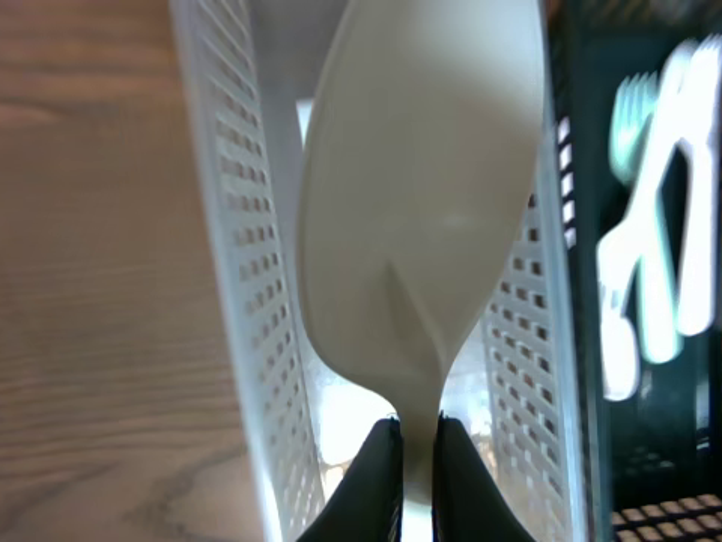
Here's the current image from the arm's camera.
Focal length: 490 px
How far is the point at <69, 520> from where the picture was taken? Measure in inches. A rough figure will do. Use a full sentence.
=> The point at <69, 520> has a depth from the camera of 11 inches.
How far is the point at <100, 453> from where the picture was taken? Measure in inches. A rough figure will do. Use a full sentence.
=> The point at <100, 453> has a depth from the camera of 11 inches.
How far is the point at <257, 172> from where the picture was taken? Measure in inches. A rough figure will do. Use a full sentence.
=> The point at <257, 172> has a depth from the camera of 9 inches.
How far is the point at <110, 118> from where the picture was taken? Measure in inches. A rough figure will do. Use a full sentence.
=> The point at <110, 118> has a depth from the camera of 10 inches.
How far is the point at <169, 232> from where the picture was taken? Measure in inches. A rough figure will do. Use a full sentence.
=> The point at <169, 232> has a depth from the camera of 10 inches.
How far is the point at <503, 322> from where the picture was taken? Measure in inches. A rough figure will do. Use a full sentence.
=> The point at <503, 322> has a depth from the camera of 9 inches.
